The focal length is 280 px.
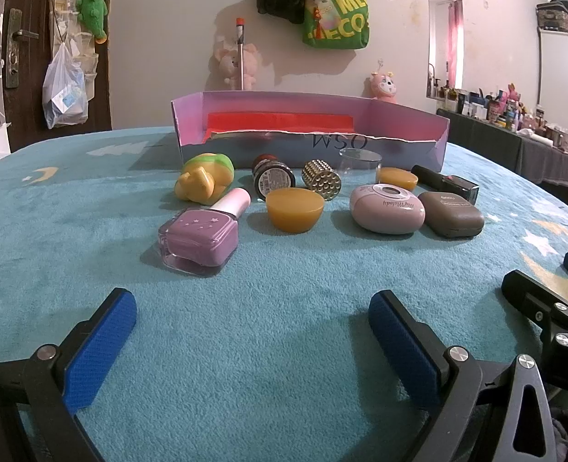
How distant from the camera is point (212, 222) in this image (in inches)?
5.45

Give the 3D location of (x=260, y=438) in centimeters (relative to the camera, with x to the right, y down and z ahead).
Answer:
(-0.5, 6.2, 6.8)

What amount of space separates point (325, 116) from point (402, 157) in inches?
8.56

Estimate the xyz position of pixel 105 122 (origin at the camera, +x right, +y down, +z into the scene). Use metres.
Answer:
(-0.881, -0.535, 1.125)

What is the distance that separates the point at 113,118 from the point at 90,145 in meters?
1.10

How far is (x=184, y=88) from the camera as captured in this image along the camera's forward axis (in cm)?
118.8

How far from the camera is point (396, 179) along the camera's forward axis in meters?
0.23

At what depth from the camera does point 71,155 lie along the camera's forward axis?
0.32 m

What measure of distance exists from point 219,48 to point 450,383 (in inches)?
56.20

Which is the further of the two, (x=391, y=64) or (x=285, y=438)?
(x=391, y=64)

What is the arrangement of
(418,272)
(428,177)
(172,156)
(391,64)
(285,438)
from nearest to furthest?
(285,438) → (418,272) → (428,177) → (172,156) → (391,64)

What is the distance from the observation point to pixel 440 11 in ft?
3.89

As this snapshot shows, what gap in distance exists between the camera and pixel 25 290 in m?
0.10

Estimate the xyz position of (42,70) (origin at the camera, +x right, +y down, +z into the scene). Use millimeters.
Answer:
(-786, -527, 560)

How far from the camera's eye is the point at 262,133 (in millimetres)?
242

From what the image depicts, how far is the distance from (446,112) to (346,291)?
5.436ft

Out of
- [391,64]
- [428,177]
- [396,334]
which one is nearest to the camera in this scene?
[396,334]

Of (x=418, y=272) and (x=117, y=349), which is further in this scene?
(x=418, y=272)

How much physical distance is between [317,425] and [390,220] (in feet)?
0.41

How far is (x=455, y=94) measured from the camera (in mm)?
1303

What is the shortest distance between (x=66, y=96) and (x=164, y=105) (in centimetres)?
61.9

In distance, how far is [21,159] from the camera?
31.4cm

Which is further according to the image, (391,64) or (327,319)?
(391,64)
